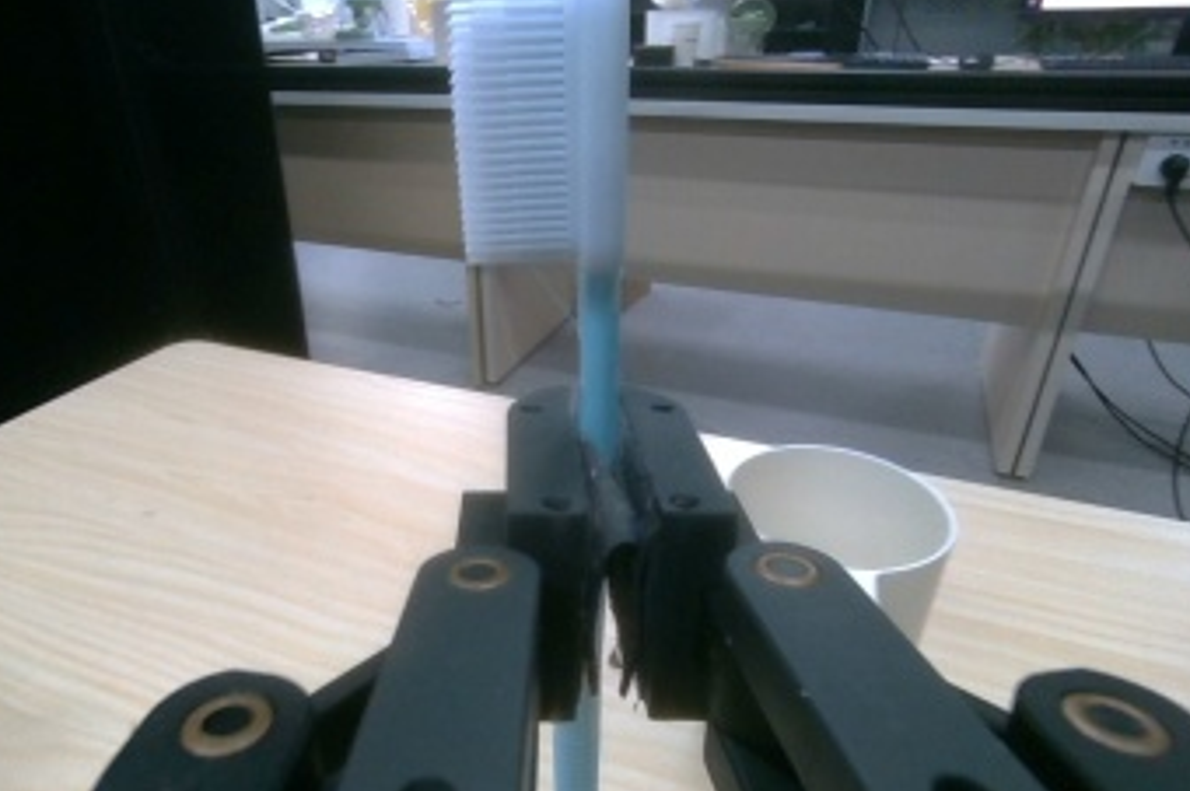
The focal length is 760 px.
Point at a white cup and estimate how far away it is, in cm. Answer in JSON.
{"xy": [838, 502], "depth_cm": 29.2}
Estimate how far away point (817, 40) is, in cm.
179.9
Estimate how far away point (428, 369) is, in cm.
202.1
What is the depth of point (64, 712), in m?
0.313
